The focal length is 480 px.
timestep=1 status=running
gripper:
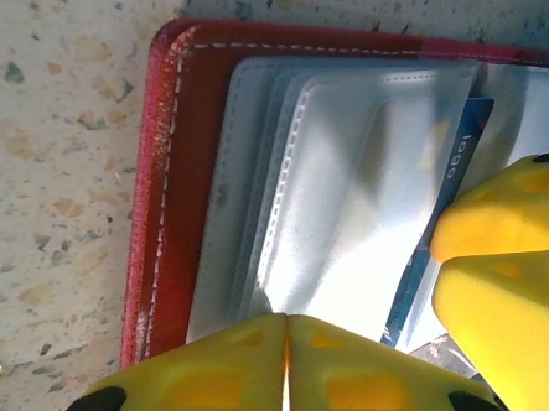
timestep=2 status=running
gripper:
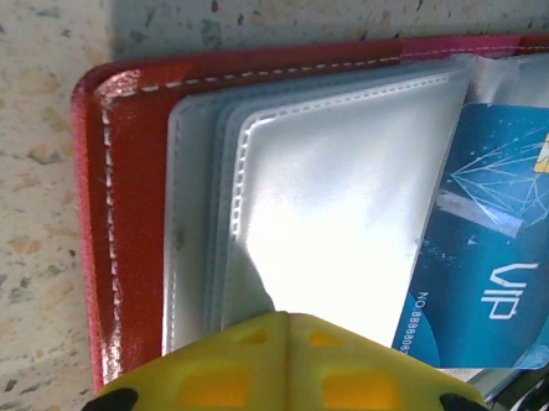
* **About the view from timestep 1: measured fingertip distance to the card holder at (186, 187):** 4.1 cm
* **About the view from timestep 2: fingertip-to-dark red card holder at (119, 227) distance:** 4.4 cm
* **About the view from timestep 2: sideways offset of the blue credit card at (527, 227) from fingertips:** right by 6.0 cm
